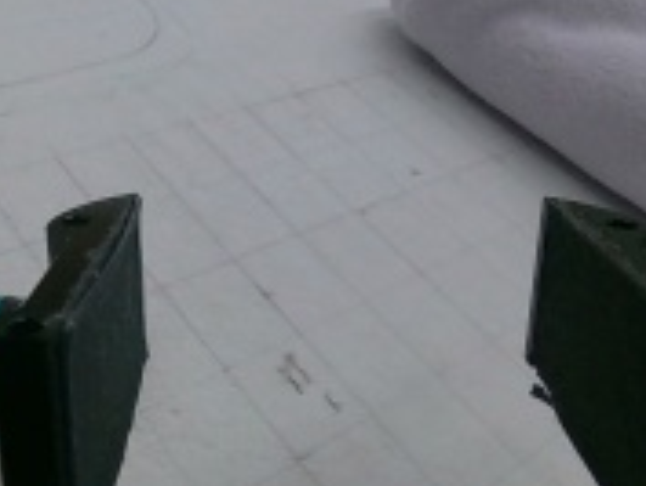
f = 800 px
The spot at pixel x=213, y=301 is at a depth of 6.7 inches.
The camera depth at the spot at pixel x=308, y=56 is 10.1 inches.
Ranking the spot at pixel x=582, y=144 and the spot at pixel x=388, y=338 by depth, the farther comes out as the spot at pixel x=582, y=144.
